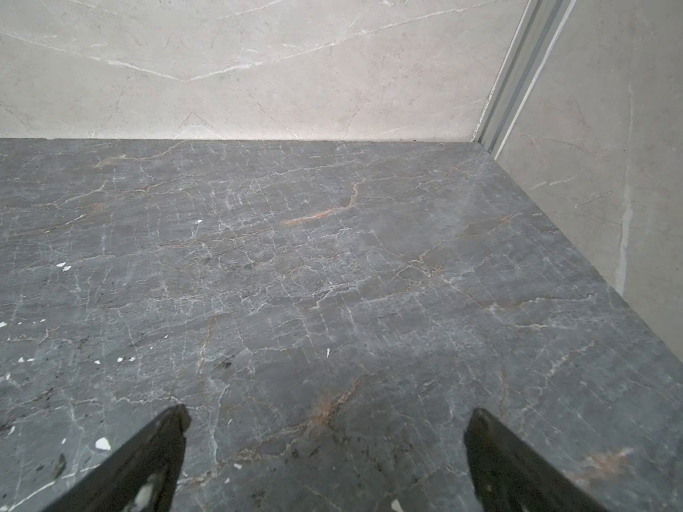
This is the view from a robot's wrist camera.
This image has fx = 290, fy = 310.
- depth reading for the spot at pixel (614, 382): 206 mm.
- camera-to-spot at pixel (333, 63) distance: 373 mm.
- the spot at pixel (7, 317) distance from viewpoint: 193 mm.
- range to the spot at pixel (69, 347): 184 mm.
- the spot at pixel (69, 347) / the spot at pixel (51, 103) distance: 341 mm.
